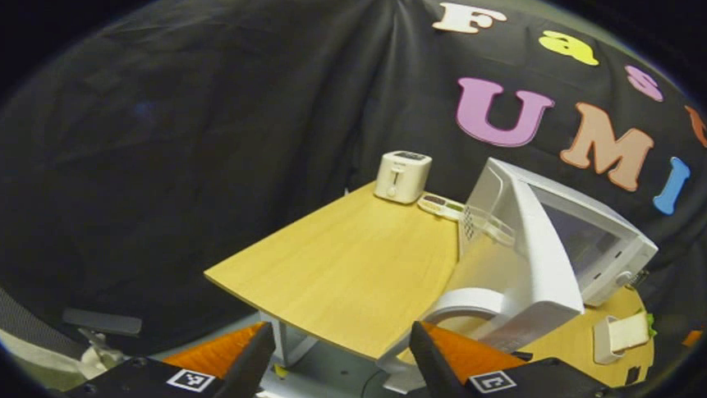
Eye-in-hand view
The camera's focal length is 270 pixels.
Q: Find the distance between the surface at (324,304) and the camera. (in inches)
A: ~12.6 inches
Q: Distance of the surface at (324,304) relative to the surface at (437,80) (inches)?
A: ~33.2 inches
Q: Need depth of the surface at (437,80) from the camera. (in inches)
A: ~30.8 inches
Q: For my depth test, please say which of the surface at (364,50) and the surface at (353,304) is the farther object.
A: the surface at (364,50)
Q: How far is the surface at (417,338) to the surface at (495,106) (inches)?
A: ~33.4 inches
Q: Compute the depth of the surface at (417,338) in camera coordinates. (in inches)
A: ~4.7 inches
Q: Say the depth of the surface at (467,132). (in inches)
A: ~31.1 inches
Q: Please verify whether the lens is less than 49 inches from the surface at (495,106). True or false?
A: true
